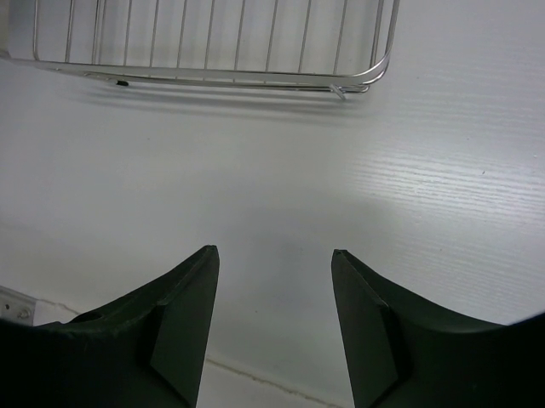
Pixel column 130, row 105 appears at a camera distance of 35.4 centimetres.
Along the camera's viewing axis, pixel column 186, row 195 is 33.8 centimetres out.
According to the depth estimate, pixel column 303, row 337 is 30.9 centimetres from the camera.
